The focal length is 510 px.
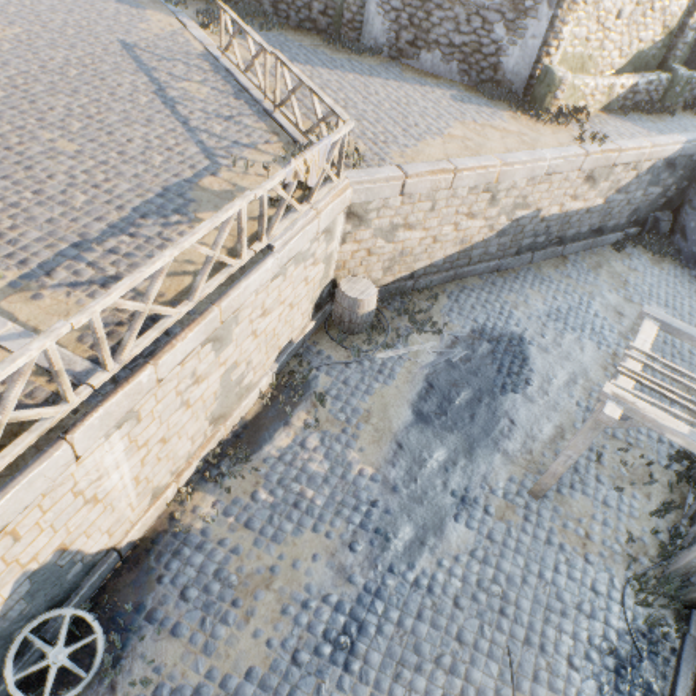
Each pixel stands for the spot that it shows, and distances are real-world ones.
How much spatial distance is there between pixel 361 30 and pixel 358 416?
13.3m

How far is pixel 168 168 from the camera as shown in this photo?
1025cm

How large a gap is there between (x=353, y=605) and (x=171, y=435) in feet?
13.2

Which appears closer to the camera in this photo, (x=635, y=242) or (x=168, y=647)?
(x=168, y=647)

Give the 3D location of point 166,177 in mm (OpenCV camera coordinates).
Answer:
(-3425, -3148, 9987)

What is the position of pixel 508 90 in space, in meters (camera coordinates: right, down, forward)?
(4.91, -7.73, 16.37)

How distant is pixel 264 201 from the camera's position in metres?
8.12

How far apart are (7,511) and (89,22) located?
15207mm

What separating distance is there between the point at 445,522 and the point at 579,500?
3028 millimetres

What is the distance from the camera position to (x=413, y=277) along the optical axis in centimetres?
1404

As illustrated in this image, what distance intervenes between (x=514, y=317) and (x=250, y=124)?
8.30 m

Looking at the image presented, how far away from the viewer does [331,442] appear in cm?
1015

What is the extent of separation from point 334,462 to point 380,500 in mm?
1174

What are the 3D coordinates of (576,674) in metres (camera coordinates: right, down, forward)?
(3.67, 5.25, 7.58)

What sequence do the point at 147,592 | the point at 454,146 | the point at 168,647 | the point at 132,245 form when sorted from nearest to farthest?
1. the point at 168,647
2. the point at 147,592
3. the point at 132,245
4. the point at 454,146

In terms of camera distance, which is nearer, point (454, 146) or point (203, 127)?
point (203, 127)

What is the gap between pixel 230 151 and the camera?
11.2m

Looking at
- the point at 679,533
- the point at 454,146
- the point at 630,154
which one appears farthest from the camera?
the point at 630,154

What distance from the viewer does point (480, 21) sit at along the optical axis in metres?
15.8

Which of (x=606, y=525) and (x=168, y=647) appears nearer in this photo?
(x=168, y=647)

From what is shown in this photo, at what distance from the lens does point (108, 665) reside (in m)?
6.69

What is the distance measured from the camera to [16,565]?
224 inches

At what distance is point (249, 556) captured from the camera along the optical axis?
8195 millimetres
